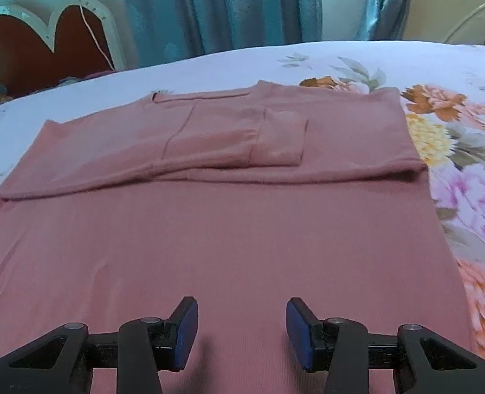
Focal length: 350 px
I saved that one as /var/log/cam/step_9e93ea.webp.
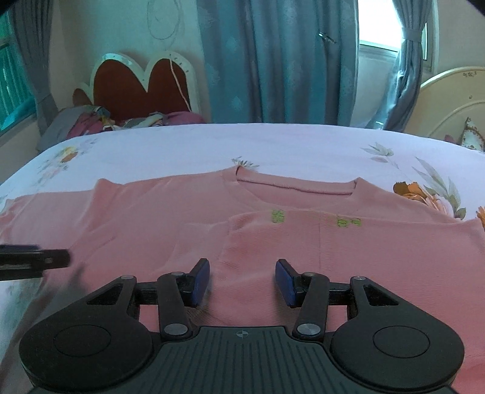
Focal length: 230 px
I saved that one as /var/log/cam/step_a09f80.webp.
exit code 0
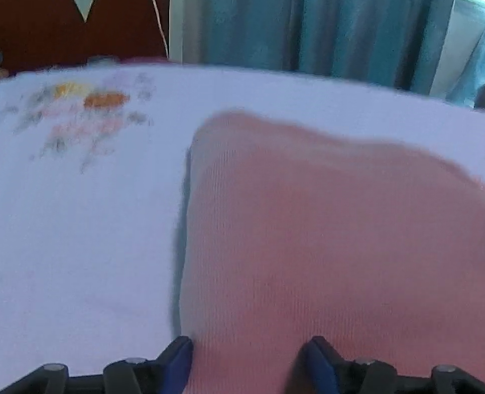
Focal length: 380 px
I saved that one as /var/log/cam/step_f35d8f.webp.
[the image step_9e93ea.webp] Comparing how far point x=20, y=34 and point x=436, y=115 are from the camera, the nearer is point x=436, y=115.
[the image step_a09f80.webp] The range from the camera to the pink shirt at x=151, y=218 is 25.0 cm.
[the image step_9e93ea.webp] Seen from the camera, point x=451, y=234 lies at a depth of 22.6 cm.
